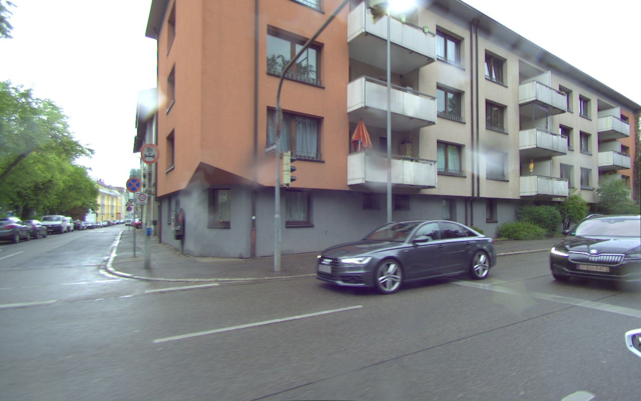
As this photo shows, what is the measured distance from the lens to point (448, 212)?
17891mm

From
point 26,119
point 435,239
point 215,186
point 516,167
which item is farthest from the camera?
point 26,119

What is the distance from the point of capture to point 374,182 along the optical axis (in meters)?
13.9

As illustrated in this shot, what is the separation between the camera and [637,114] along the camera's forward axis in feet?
110

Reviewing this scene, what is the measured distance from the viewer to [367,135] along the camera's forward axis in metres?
13.0

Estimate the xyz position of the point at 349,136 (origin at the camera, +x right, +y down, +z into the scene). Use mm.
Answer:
(1148, -2804, 14491)

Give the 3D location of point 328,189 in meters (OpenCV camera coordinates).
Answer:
(0.23, -0.52, 13.12)

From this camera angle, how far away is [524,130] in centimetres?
2023

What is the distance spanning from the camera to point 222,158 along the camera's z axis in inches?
409

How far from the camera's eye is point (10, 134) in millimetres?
25946

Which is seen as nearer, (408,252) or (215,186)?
(408,252)

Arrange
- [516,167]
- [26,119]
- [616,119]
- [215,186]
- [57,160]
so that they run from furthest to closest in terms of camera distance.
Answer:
[57,160] > [616,119] > [26,119] > [516,167] > [215,186]

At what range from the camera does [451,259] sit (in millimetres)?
7356

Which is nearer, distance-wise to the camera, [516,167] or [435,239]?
[435,239]

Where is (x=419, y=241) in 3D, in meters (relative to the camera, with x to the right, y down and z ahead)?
(2.10, 0.80, 7.14)

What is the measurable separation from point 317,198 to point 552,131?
801 inches

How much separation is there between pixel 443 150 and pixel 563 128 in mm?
15019

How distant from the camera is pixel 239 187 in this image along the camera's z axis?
11.2m

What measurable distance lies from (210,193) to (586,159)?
29.7 meters

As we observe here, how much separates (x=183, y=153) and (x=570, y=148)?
2745 centimetres

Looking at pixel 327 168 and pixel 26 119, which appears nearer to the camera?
pixel 327 168

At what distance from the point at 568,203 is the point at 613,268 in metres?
19.1

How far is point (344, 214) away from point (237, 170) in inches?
192
